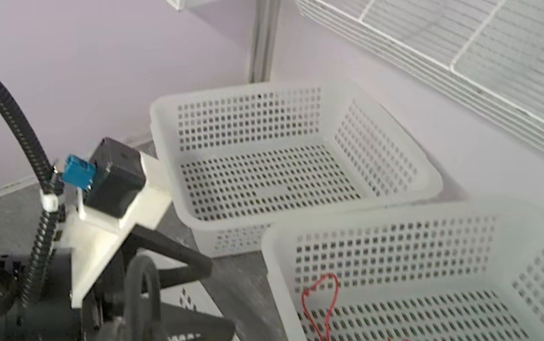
How much farther off is the spot at pixel (154, 68) than the spot at pixel (257, 233)?
(1) 29.9 centimeters (2) 11.0 centimeters (3) 18.1 centimeters
3
How much distance separates the camera from the spot at pixel (493, 174)?
(1) 40.7 centimeters (2) 73.0 centimeters
2
Please tell me the depth of the spot at pixel (425, 274) as seen from the camera.
(1) 125.1 centimeters (2) 39.5 centimeters (3) 22.2 centimeters (4) 70.3 centimeters
4
what is distance of the spot at pixel (440, 130) to the camera
(1) 356.3 centimeters (2) 76.2 centimeters (3) 164.8 centimeters
2
Work out how far the spot at pixel (410, 134) is from the camera's viewpoint.
(1) 79.8 centimeters (2) 40.4 centimeters
1
The spot at pixel (279, 185) is how far from the camera?
(1) 79.5 centimeters (2) 147.5 centimeters
1
How far off is the spot at pixel (154, 68) from the spot at pixel (279, 185)?
(1) 91.0 centimeters (2) 161.3 centimeters (3) 28.9 centimeters (4) 51.3 centimeters
3
How far is the spot at pixel (493, 174) from the spot at pixel (257, 233)?
(1) 56.2 centimeters (2) 31.2 centimeters
2
